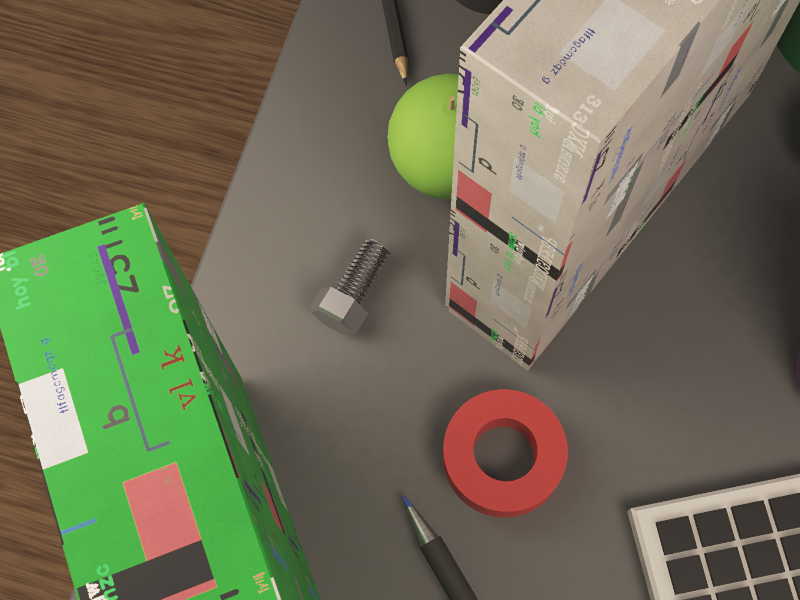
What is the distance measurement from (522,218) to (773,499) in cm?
21.9

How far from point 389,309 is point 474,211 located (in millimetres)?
151

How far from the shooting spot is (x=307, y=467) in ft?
1.914

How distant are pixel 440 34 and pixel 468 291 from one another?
7.33 inches

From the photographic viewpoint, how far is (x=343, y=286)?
23.50 inches

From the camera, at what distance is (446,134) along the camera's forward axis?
1.899ft

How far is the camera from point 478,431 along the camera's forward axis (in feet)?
1.865

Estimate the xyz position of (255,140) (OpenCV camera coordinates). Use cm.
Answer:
(-8.2, -9.1, 64.7)

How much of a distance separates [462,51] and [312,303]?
253 millimetres

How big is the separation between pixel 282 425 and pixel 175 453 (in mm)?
234

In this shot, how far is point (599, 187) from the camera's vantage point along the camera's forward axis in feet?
1.344

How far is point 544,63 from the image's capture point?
0.364 metres

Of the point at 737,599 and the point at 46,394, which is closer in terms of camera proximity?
the point at 46,394

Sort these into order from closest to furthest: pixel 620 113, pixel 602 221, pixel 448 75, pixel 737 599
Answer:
pixel 620 113, pixel 602 221, pixel 737 599, pixel 448 75

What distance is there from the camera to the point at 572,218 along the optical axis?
0.412 metres

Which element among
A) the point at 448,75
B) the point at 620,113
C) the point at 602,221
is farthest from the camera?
the point at 448,75

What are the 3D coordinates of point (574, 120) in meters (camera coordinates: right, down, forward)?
(0.055, -0.056, 0.357)

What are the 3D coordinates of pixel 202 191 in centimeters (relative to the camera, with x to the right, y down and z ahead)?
(-24.5, -13.5, 141.4)

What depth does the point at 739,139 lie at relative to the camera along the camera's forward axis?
641mm

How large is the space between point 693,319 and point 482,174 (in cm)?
21.9

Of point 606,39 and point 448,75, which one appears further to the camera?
point 448,75

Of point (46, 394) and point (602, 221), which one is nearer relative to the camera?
point (46, 394)

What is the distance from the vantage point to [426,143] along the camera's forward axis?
0.582 metres
